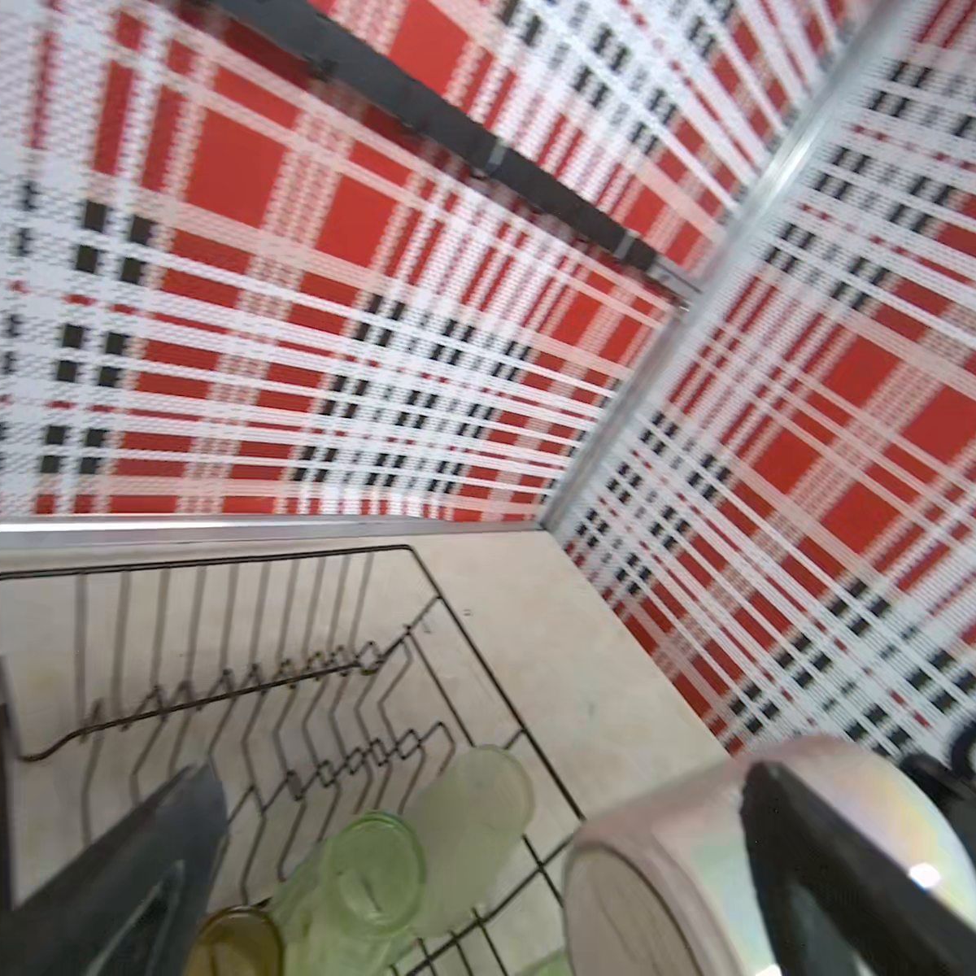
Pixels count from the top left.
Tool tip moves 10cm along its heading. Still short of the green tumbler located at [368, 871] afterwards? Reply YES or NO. YES
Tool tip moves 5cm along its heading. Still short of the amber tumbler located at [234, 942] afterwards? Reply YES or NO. YES
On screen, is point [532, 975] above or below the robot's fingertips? In the camera image, point [532, 975] is below the robot's fingertips.
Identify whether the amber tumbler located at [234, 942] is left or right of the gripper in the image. Left!
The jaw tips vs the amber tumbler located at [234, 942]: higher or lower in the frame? The jaw tips are higher in the frame.
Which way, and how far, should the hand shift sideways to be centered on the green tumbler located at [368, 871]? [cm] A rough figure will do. 6cm to the left, approximately.
